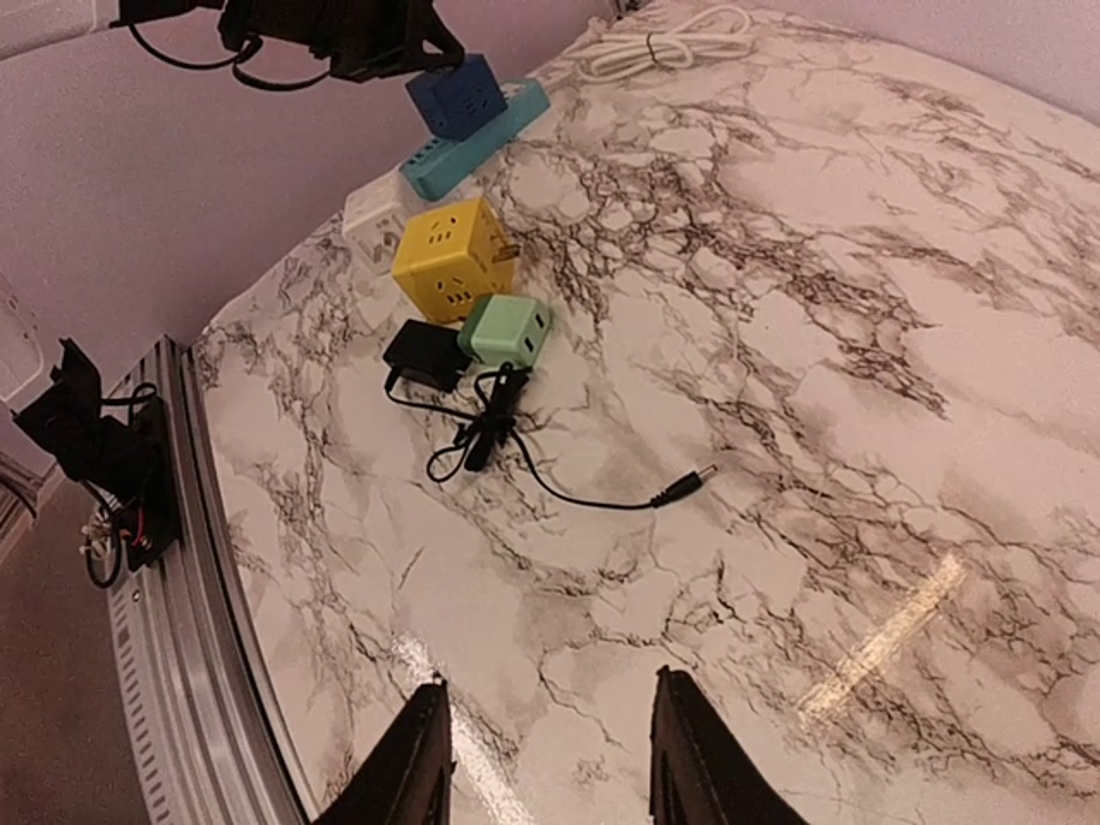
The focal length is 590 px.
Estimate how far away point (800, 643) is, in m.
0.22
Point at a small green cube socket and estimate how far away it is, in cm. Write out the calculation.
Location: (506, 327)
Endpoints: (463, 327), (547, 334)
Apparent span = sqrt((547 - 463)^2 + (334 - 327)^2) = 84 px
Real span ≈ 5.2 cm
Depth = focal length * real span / apparent span = 590 * 5.2 / 84 = 36.5 cm
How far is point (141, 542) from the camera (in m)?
0.41
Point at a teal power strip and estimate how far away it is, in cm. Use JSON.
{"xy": [440, 164], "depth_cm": 49.1}
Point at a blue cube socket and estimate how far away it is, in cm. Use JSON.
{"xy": [459, 98], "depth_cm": 46.0}
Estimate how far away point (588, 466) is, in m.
0.31
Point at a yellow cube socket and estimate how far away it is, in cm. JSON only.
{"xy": [456, 256], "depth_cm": 35.5}
